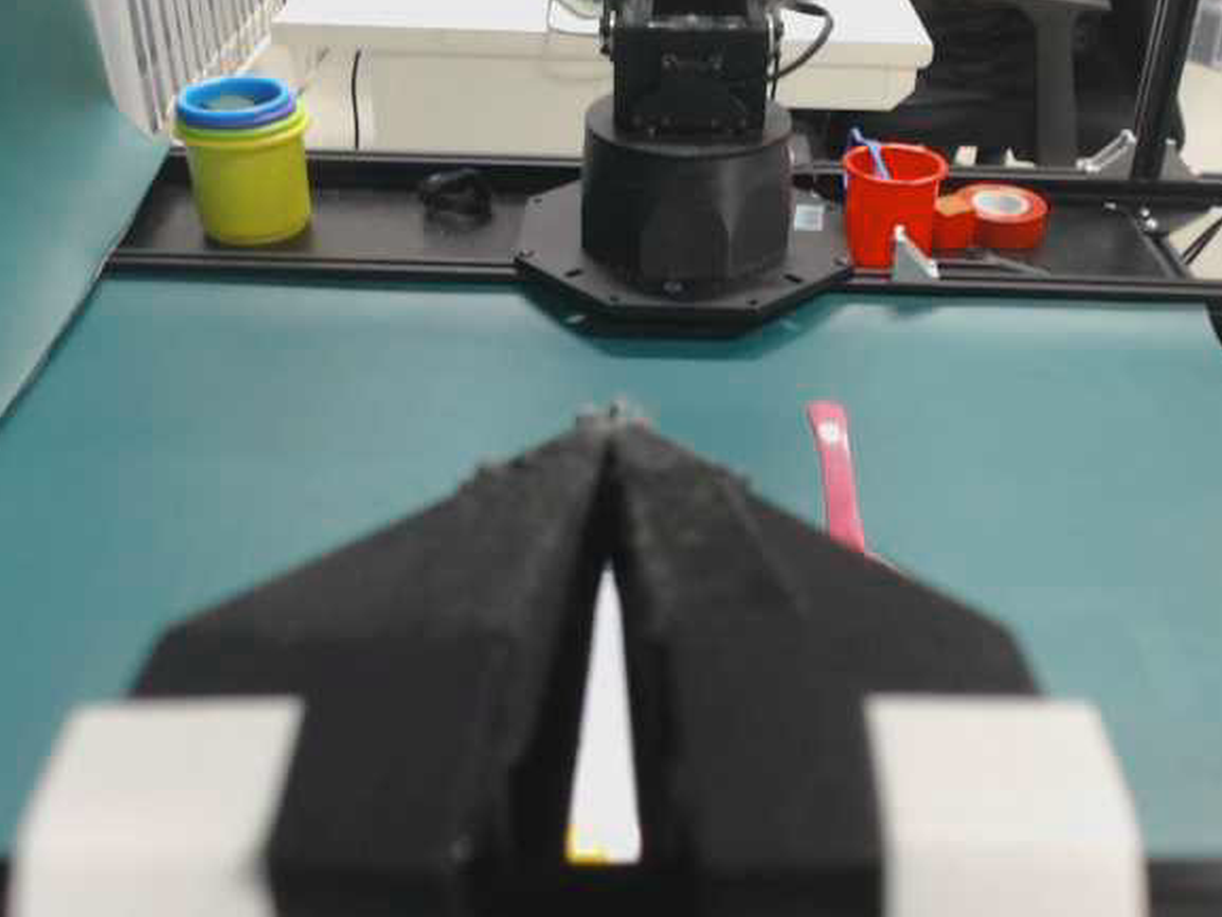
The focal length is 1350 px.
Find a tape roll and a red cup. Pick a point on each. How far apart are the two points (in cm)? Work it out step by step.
Tape roll: at (1002, 217), depth ≈ 85.6 cm
Red cup: at (892, 202), depth ≈ 81.5 cm
Offset across the image ≈ 7.9 cm
Depth offset = 85.6 - 81.5 = 4.1 cm
Distance = sqrt(offset across the image^2 + depth offset^2) = sqrt(7.9^2 + 4.1^2) = 8.9 cm
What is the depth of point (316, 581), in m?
0.076
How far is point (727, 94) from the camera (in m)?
0.714
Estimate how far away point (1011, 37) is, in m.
1.890
